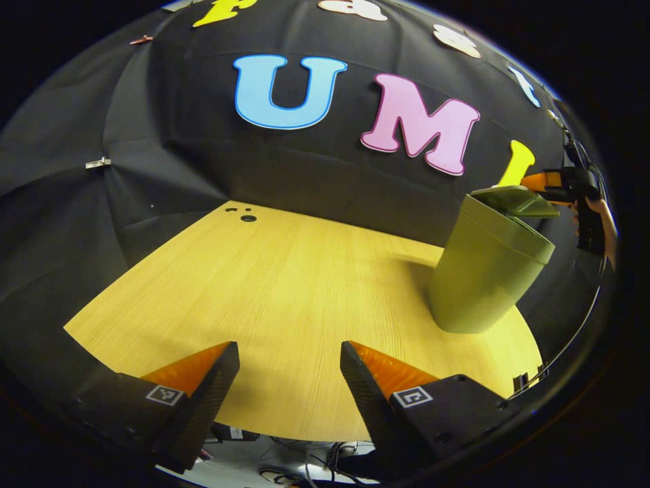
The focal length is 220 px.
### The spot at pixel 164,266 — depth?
0.381 m

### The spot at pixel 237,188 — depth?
0.705 m

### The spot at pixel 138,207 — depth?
0.551 m

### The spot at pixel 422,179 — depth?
0.633 m

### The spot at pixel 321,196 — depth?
0.717 m

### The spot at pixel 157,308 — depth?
0.278 m

